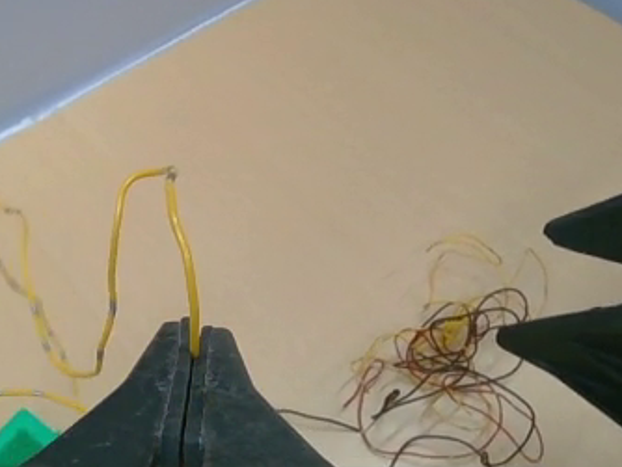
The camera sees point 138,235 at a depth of 594 millimeters.
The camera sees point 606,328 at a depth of 326 millimeters.
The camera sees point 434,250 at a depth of 608 millimeters.
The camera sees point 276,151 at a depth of 656 millimeters.
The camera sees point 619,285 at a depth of 601 millimeters.
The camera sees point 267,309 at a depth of 564 millimeters.
